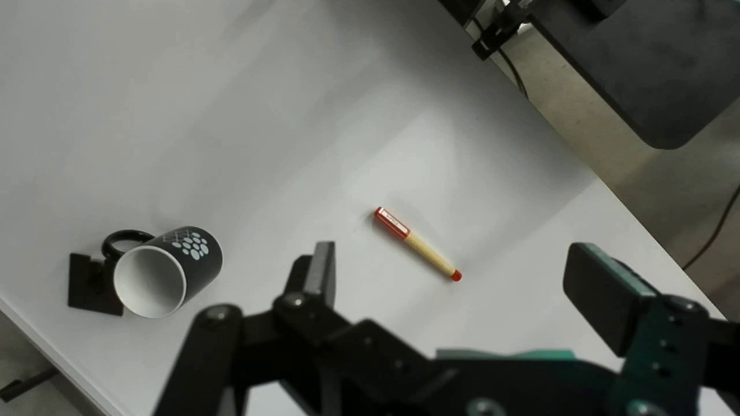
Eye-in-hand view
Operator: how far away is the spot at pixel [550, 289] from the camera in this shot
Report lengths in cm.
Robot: Approximately 51.5 centimeters
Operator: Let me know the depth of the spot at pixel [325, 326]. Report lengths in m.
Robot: Approximately 0.104 meters
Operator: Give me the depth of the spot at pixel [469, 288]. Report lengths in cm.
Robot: Approximately 52.3 centimeters
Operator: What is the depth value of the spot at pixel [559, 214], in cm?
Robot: Approximately 50.0 centimeters
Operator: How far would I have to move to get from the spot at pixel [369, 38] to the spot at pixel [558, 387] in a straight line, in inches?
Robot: Approximately 18.1 inches
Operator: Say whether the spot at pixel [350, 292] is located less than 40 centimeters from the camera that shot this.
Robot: No
